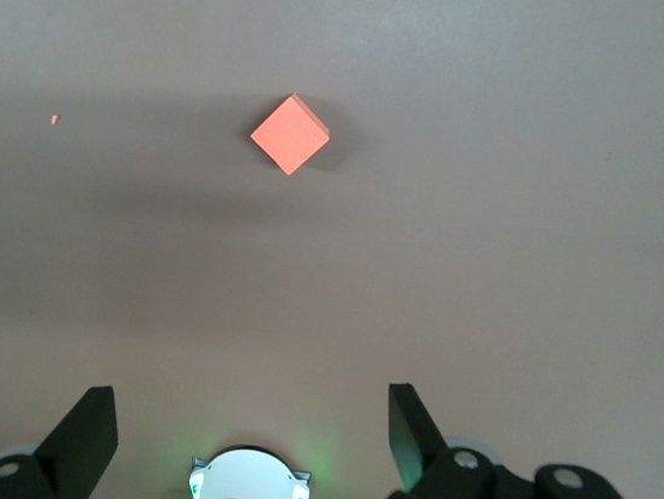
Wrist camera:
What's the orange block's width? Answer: 2.5 inches.
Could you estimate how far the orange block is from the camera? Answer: 19.1 inches.
